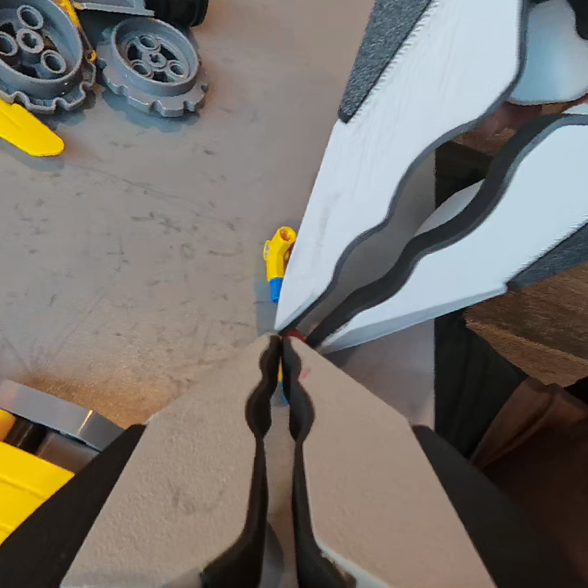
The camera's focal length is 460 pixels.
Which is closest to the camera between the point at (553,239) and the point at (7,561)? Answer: the point at (7,561)
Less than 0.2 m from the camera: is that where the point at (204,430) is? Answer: yes
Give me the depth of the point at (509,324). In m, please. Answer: 1.225 m
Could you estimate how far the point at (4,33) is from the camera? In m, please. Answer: 0.168 m
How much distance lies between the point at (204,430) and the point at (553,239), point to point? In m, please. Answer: 0.102 m
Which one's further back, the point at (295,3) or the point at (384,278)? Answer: the point at (295,3)
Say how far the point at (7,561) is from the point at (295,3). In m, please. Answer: 0.267 m
